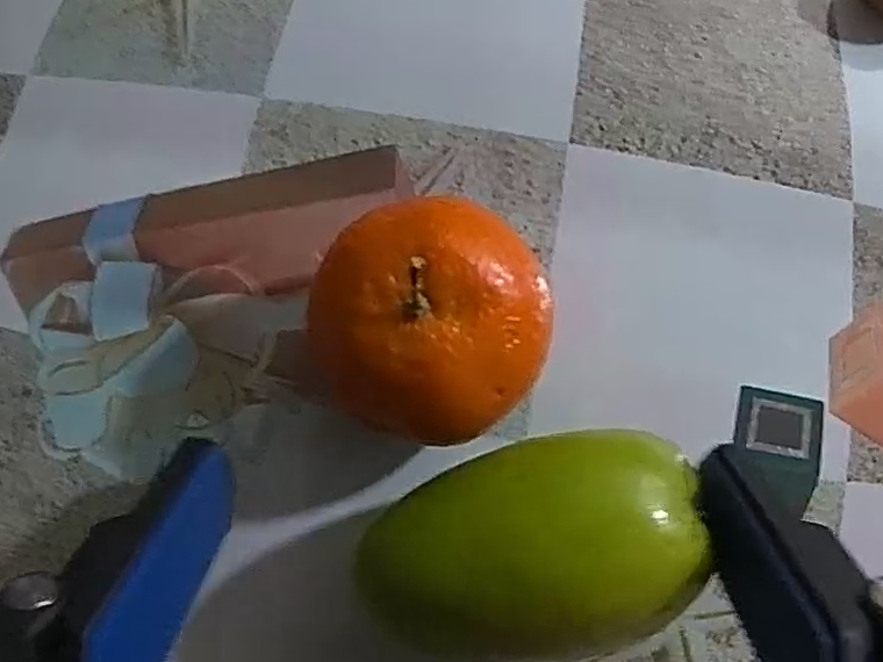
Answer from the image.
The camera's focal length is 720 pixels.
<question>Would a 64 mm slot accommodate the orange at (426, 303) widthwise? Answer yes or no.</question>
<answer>yes</answer>
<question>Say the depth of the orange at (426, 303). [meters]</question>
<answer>about 0.104 m</answer>
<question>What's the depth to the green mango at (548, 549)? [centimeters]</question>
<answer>about 9.3 cm</answer>
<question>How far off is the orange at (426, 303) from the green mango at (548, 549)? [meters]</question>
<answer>about 0.039 m</answer>
